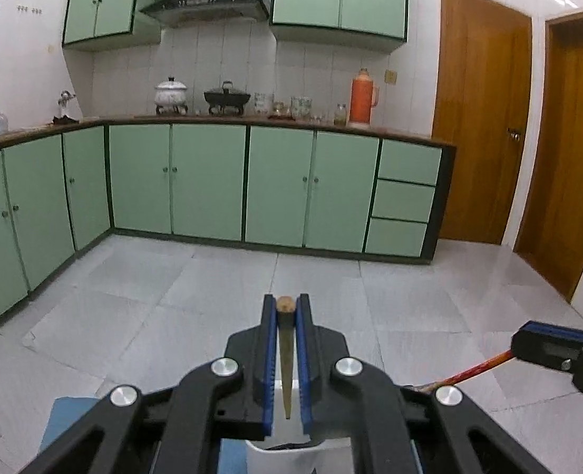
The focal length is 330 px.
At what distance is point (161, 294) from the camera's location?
4.750 ft

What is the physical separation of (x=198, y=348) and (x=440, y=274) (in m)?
1.497

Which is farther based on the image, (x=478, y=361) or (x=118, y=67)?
(x=118, y=67)

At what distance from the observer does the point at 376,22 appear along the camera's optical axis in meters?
1.503

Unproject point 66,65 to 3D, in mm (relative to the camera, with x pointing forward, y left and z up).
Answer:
(1702, 1653, 1248)

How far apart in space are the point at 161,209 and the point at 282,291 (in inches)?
37.28

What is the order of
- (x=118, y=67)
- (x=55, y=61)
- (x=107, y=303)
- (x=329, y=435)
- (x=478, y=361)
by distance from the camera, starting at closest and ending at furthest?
(x=329, y=435)
(x=478, y=361)
(x=107, y=303)
(x=55, y=61)
(x=118, y=67)

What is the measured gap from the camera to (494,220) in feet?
7.844

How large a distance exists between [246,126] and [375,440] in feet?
5.875

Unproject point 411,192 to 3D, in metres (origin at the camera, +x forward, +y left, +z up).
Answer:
(1.781, -0.699, 0.252)

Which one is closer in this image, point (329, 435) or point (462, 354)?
point (329, 435)

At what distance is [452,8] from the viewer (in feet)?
5.779

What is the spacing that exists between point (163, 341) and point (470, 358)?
4.172 feet

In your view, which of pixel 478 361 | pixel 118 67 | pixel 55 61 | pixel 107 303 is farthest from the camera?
pixel 118 67

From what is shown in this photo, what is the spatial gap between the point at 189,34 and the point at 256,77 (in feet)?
2.063

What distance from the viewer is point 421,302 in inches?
61.68

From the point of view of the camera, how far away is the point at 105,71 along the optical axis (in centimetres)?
205.7

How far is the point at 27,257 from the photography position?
3.760 feet

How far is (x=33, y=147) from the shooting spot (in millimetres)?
1114

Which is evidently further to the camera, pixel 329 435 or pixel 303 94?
pixel 303 94

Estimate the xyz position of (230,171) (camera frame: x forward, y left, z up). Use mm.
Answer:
(1805, 347, 374)

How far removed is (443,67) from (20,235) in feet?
9.161

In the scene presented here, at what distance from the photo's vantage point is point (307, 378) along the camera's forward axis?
0.254 ft
